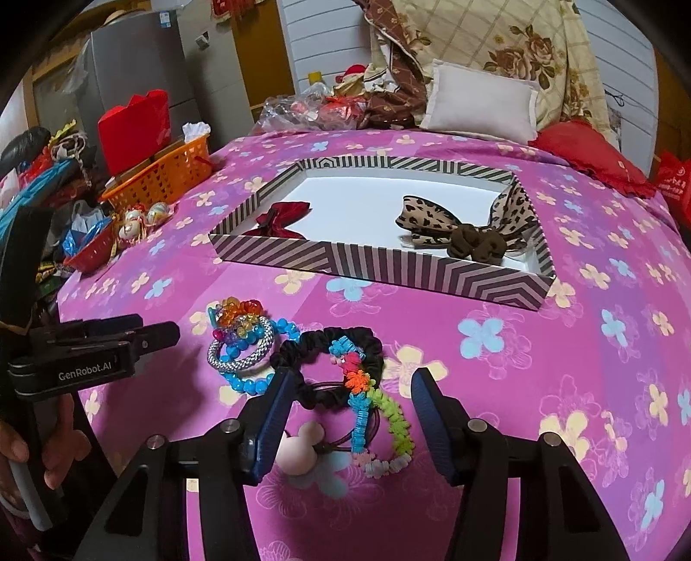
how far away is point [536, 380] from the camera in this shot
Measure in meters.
roughly 0.141 m

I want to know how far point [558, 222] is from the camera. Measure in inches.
roughly 10.1 in

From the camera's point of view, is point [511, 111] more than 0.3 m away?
yes

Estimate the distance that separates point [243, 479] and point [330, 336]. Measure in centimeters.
roughly 12.3 cm

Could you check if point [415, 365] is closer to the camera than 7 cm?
no

